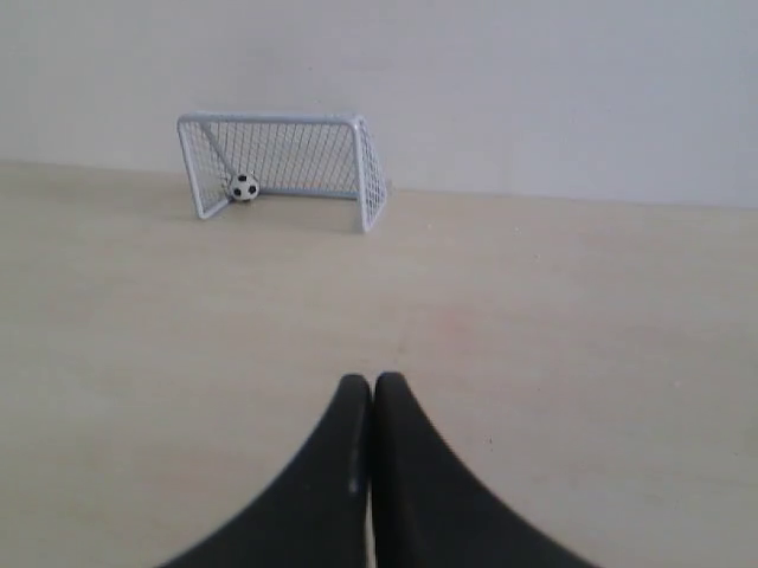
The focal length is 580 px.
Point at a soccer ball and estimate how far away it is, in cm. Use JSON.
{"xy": [243, 188], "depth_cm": 71.0}
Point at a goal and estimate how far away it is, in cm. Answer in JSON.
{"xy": [299, 154], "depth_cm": 70.4}
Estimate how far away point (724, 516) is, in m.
0.309
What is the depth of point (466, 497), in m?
0.074
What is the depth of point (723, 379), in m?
0.398
